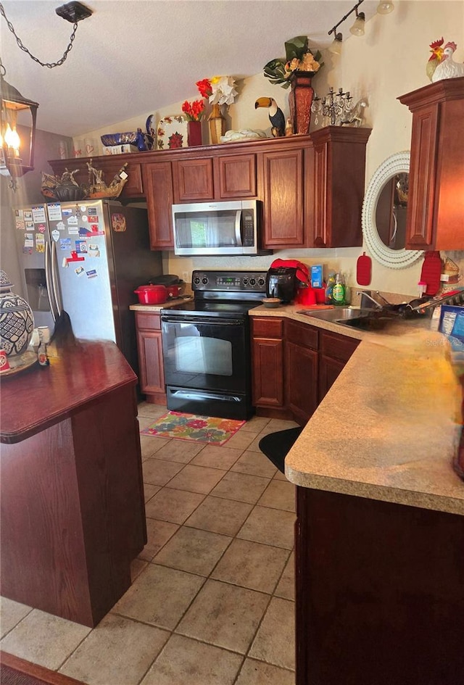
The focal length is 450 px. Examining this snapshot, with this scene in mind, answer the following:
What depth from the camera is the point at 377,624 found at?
3.39 ft

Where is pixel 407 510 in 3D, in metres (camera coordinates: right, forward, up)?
(0.37, 0.96, -0.36)

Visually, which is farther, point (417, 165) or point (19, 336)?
point (417, 165)

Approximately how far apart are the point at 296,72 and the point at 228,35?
1.78 feet

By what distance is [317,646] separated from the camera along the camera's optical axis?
1099mm

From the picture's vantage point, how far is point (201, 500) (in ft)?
8.30

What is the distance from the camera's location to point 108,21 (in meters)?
2.61

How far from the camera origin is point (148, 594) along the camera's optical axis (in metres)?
1.87

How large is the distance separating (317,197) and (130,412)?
7.24 feet

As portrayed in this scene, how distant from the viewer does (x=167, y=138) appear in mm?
3838

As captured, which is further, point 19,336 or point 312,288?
point 312,288

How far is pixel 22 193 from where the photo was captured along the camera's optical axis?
3.96 metres

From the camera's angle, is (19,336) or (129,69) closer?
(19,336)

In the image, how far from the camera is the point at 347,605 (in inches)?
41.5

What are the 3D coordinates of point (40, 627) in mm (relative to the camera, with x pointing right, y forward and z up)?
(-732, 1718, -1092)

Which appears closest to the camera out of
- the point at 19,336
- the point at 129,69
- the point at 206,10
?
the point at 19,336

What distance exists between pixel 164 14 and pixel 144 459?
273cm

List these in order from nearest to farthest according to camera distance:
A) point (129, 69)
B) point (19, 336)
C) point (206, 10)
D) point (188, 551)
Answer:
point (19, 336) < point (188, 551) < point (206, 10) < point (129, 69)

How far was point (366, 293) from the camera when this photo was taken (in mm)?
3234

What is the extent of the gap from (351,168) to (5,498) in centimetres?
289

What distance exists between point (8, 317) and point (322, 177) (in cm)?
236

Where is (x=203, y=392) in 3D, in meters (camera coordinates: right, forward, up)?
(-0.24, 3.70, -0.41)

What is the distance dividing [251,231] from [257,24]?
1328mm
